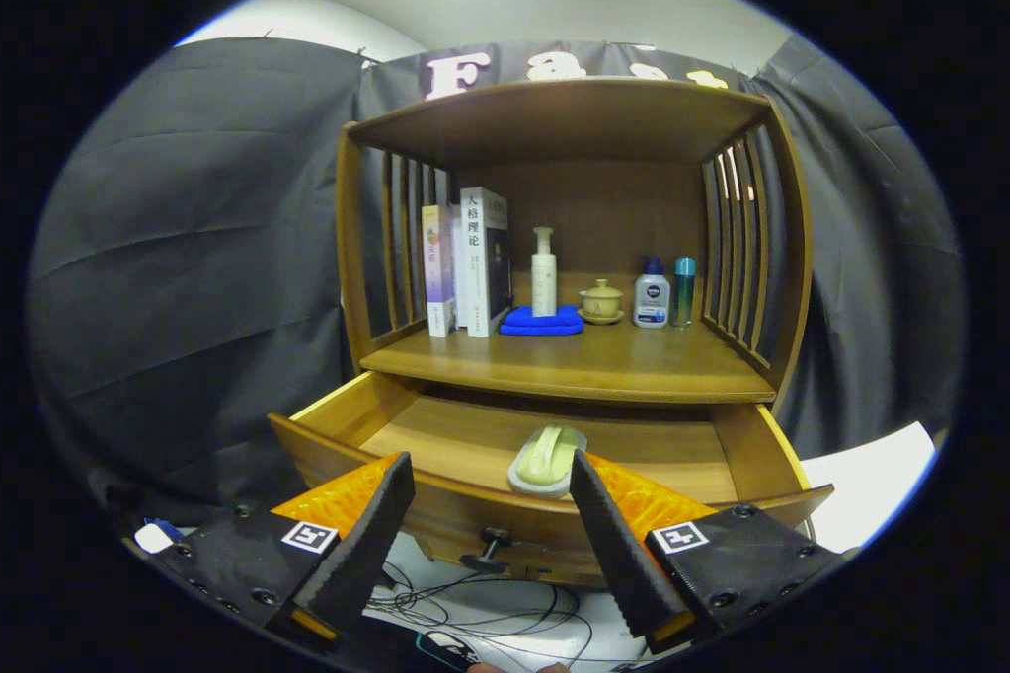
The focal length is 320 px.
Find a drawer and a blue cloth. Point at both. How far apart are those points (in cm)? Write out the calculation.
Drawer: pixel (713, 449), depth ≈ 32.4 cm
Blue cloth: pixel (519, 319), depth ≈ 51.0 cm
Offset across the image ≈ 31.5 cm
Depth offset = 51.0 − 32.4 = 18.6 cm
Distance = √(offset across the image² + depth offset²) = √(31.5² + 18.6²) = 36.6 cm
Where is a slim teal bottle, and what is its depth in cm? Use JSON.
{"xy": [686, 269], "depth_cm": 46.7}
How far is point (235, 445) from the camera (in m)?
0.62
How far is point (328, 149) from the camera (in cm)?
81.8
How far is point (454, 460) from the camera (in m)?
0.36
